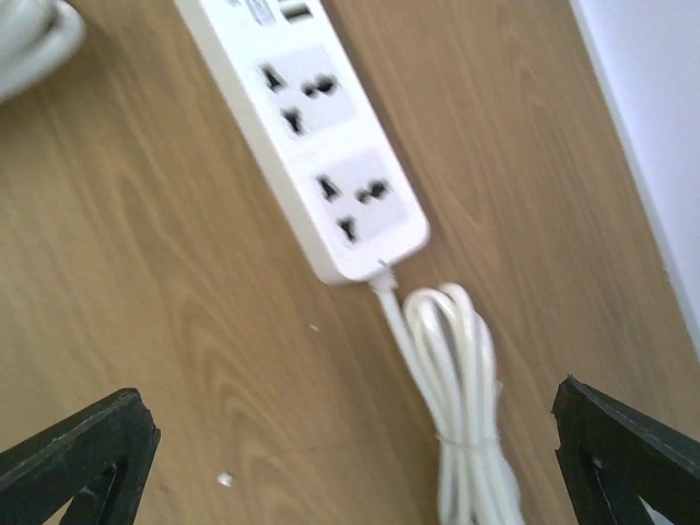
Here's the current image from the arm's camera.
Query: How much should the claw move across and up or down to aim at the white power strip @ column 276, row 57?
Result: Left: 3.1 centimetres, up: 7.1 centimetres.
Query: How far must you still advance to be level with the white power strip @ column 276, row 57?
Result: 12.1 centimetres.
